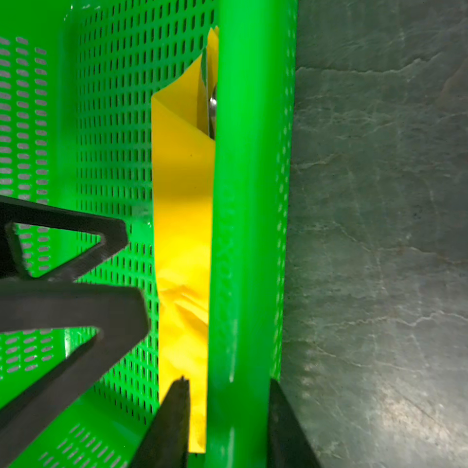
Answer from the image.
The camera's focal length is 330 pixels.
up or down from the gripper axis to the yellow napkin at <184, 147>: Up.
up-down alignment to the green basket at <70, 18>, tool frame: Up 9.8 cm.
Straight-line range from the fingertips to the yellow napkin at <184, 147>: 11.0 cm.
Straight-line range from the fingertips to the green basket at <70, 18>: 26.9 cm.
